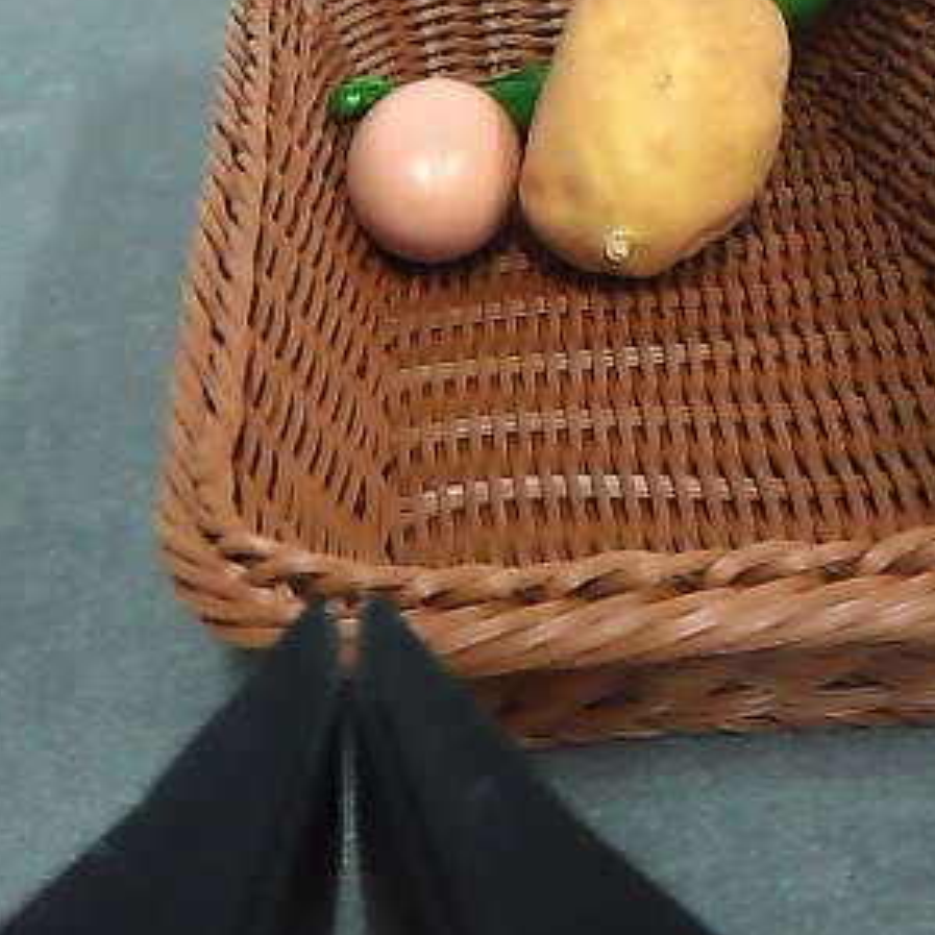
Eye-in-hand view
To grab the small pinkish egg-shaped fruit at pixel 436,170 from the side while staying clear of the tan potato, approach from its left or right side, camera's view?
Left.

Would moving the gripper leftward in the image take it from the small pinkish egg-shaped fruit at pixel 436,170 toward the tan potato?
No.

